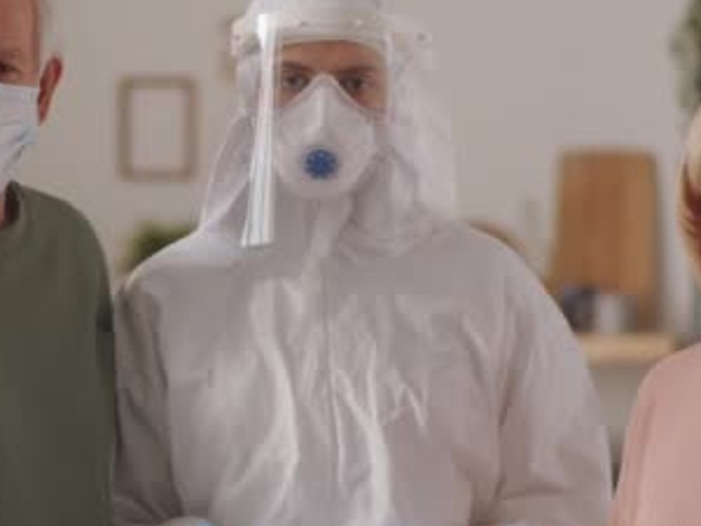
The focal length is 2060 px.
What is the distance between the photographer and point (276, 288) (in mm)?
2252

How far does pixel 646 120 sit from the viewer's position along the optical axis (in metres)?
5.81

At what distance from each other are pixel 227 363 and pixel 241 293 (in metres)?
0.09

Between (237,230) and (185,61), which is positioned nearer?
(237,230)

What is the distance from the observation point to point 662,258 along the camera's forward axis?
5.85 meters

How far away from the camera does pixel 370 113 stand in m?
2.22

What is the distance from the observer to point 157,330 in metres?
2.25

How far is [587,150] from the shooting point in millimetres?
5822

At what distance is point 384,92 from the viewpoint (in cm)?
224

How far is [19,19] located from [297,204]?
0.38m

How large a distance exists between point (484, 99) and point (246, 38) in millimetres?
3610

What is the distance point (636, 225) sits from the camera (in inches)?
229

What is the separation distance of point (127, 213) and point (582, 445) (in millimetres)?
3891

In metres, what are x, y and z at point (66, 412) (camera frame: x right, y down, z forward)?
(-0.29, 0.15, 2.10)

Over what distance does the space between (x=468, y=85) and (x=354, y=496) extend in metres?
3.77

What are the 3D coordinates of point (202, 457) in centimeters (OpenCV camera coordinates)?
(-16, 21, 219)

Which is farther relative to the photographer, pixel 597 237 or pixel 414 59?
pixel 597 237

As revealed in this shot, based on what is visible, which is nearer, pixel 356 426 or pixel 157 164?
pixel 356 426

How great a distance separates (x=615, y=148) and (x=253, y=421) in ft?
12.3

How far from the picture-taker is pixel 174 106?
19.7 ft

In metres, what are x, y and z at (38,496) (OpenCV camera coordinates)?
(-0.31, 0.23, 2.05)
